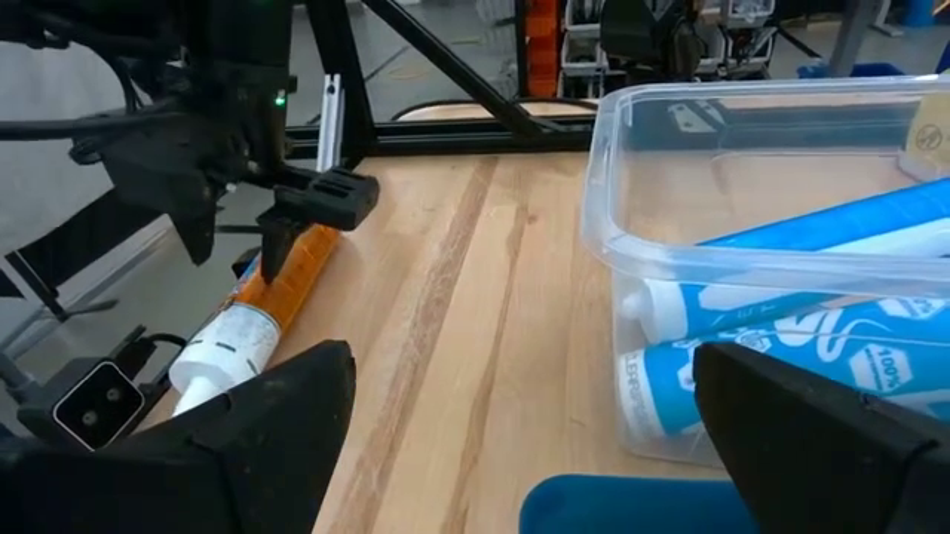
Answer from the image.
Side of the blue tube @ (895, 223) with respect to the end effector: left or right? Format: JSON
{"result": "right"}
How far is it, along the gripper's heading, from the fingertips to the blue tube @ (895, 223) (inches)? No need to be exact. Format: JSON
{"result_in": 5}
